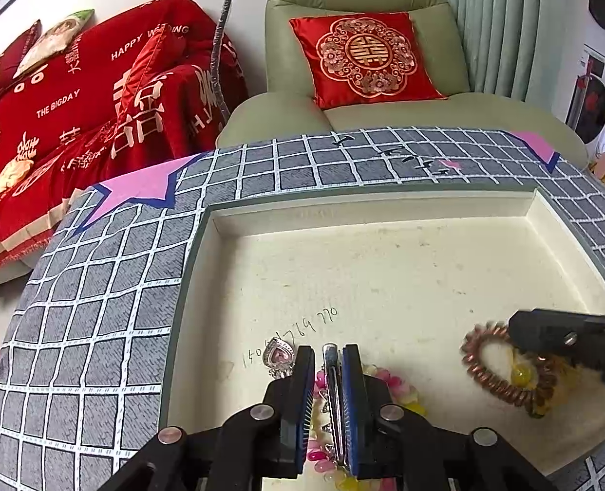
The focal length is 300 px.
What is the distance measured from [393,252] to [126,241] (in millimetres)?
242

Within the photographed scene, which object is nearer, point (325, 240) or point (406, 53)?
point (325, 240)

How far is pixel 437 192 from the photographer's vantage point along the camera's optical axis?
218mm

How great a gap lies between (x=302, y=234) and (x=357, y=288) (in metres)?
0.066

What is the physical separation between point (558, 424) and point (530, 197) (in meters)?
0.197

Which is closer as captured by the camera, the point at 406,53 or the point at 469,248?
the point at 469,248

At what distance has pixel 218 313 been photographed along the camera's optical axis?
0.184 m

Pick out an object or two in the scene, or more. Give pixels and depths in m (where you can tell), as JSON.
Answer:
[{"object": "metal clip", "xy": [330, 383]}, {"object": "tray", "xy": [210, 256], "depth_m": 0.204}]

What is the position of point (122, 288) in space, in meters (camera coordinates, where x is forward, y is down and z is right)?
(0.217, 0.032, -0.151)

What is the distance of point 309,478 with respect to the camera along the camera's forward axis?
0.109 meters

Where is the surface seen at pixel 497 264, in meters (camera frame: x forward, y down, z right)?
(0.192, 0.011, 0.146)

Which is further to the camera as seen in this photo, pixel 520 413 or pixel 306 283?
pixel 306 283

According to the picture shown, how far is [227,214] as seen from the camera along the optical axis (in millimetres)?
224

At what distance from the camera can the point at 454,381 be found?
13.5 centimetres

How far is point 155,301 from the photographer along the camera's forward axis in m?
0.202

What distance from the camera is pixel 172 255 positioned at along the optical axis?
0.235 metres

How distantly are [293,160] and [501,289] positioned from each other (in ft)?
0.812

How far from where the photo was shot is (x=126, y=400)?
0.481 feet
